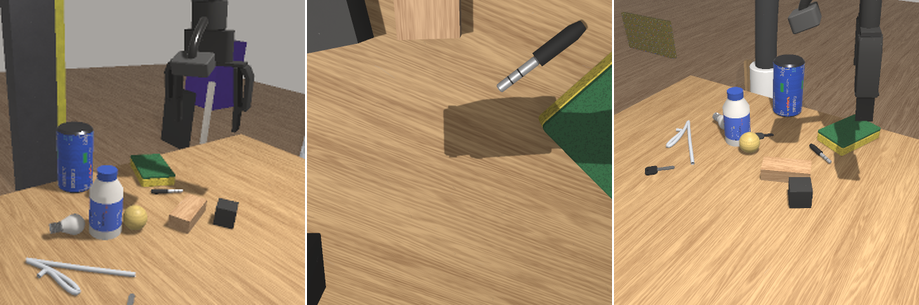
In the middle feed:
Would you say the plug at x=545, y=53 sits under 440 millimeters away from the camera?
Yes.
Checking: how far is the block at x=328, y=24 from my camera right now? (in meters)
0.203
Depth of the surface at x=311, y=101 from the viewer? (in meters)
0.257
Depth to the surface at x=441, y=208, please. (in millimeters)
285
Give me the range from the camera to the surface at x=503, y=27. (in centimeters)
23.2
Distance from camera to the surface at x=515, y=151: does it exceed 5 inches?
Yes.
